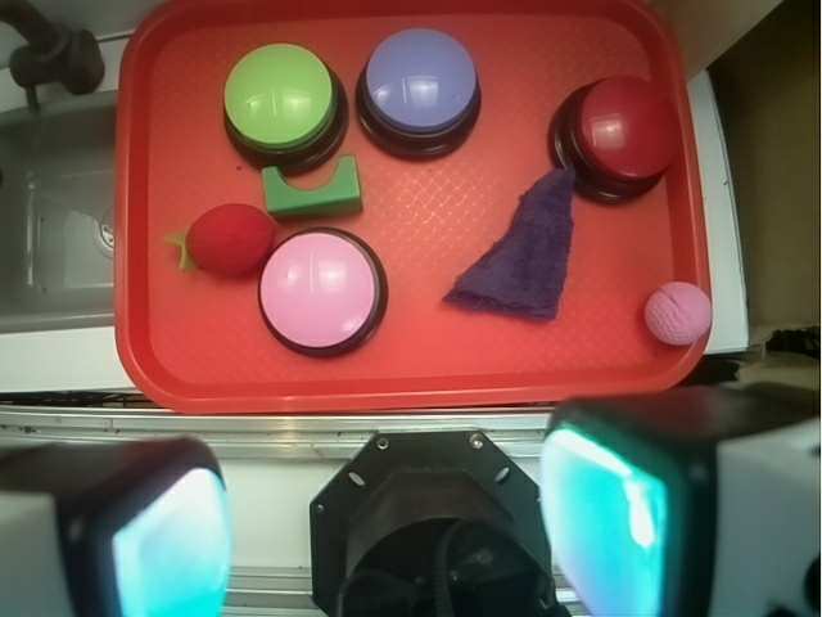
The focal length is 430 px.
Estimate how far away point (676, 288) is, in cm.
26.9
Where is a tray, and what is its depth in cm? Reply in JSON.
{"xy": [198, 347], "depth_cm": 29.2}
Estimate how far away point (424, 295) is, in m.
0.29
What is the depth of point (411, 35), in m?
0.27
